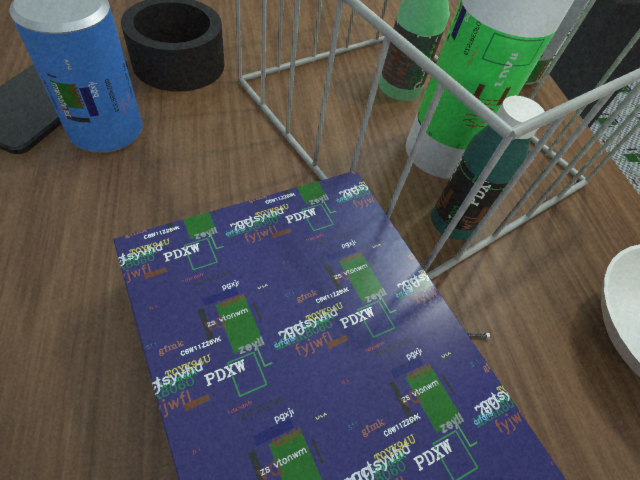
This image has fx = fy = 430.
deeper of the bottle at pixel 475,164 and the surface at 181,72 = the surface at 181,72
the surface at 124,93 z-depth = 36.4 cm
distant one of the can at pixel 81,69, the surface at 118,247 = the can at pixel 81,69
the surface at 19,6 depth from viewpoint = 30.1 cm
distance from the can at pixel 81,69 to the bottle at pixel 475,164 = 30.5 cm
